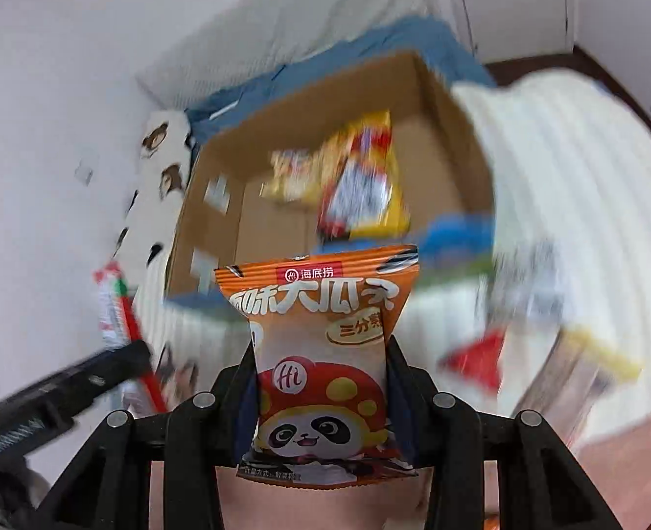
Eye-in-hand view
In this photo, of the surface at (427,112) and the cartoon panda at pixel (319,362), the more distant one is the surface at (427,112).
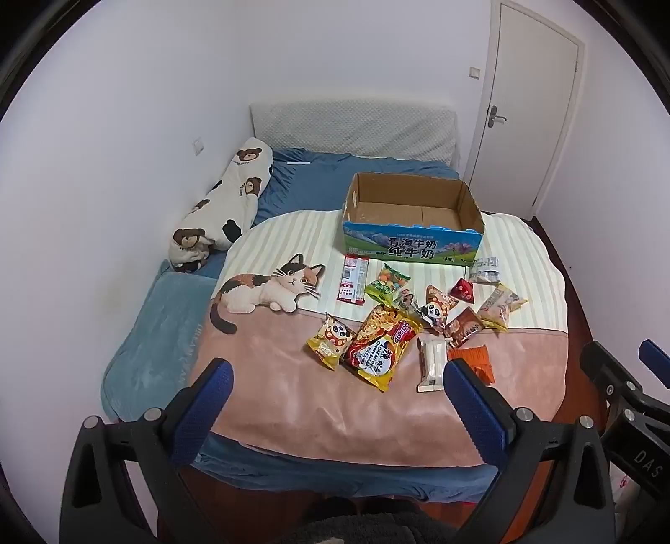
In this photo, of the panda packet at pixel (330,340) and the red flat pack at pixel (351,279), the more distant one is the red flat pack.
